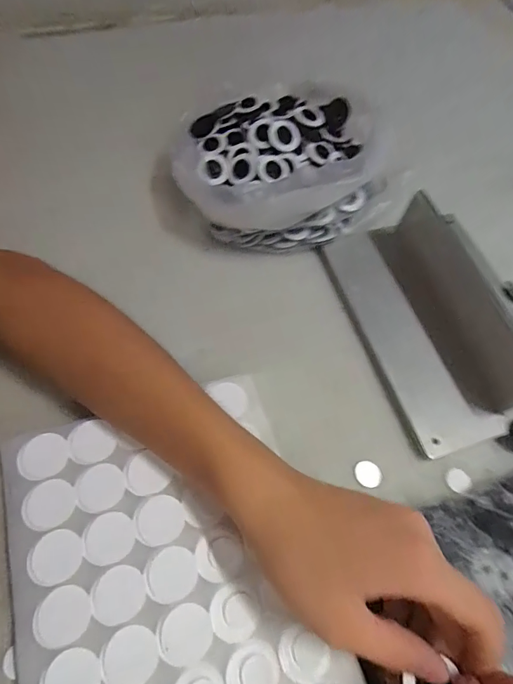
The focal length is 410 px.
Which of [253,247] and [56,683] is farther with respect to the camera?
[253,247]

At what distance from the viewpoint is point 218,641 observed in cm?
21.4

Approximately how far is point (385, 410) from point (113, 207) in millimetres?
366

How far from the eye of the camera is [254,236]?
1.122 ft

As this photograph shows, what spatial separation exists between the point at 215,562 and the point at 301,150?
12.73 inches

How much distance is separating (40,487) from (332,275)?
0.860 feet

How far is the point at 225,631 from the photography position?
0.708 ft

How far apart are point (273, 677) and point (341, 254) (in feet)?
0.965

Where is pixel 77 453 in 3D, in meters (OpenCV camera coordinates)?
(-0.111, 0.069, 0.252)

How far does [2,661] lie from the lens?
22.0cm

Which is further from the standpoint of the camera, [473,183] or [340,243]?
[473,183]

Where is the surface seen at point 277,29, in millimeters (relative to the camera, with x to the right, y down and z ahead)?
(27, -397, 515)

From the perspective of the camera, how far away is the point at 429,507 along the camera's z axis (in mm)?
263

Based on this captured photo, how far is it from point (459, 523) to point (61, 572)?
237mm

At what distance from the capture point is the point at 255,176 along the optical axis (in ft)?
1.119

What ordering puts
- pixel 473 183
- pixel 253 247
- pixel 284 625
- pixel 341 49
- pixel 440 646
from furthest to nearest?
1. pixel 341 49
2. pixel 473 183
3. pixel 253 247
4. pixel 284 625
5. pixel 440 646

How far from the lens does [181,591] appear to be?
0.731 ft

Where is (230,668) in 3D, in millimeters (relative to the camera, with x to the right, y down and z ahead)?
(-13, 168, 209)

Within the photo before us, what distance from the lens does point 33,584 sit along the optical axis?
220 millimetres

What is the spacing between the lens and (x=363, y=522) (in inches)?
7.36

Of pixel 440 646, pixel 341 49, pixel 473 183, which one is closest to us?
pixel 440 646

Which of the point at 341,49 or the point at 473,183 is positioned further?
the point at 341,49

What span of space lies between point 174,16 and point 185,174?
9.78 inches
